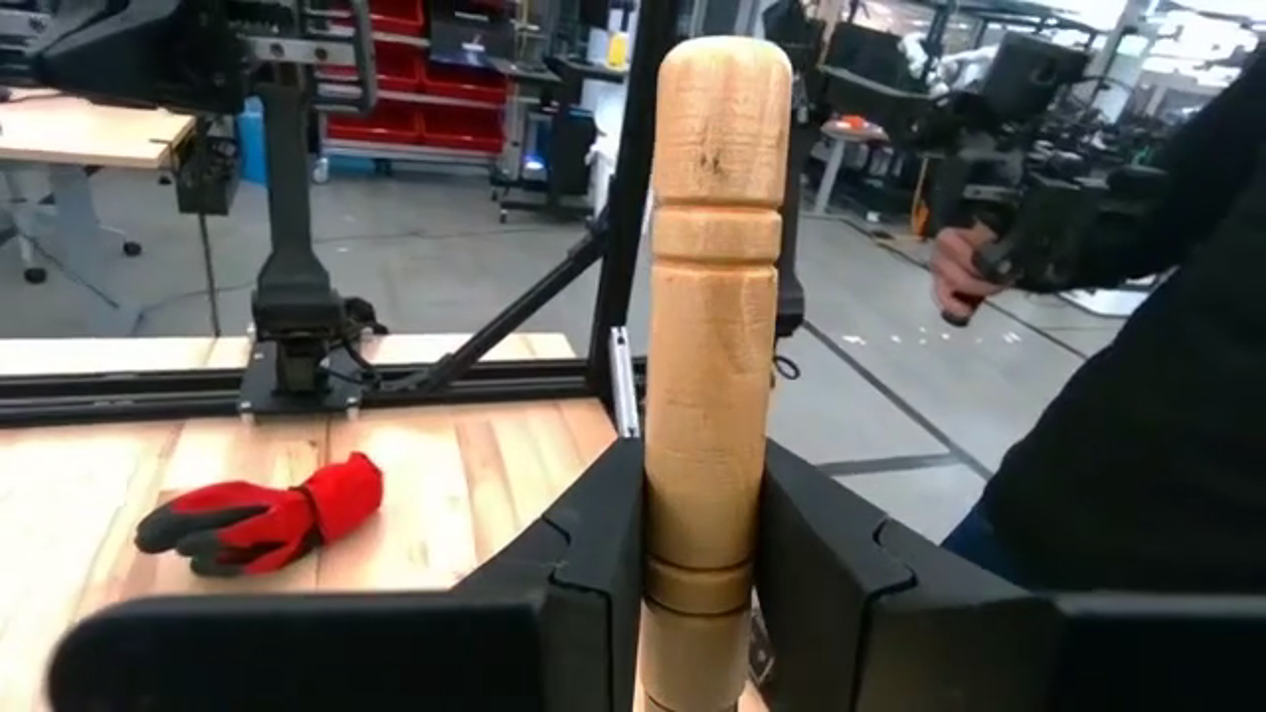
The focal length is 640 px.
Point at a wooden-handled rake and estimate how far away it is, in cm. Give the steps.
Location: (717, 337)
Edge pixels: (650, 371), (773, 379)
Size in the image = √((773 − 650)² + (379 − 371)²) = 123 px
Actual size ≈ 1.6 cm
Distance from the camera = focal length × actual size ÷ size in the image = 640 × 1.6 ÷ 123 = 8.3 cm
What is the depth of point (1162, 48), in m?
4.40
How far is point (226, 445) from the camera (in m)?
0.67
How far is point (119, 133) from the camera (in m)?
1.80
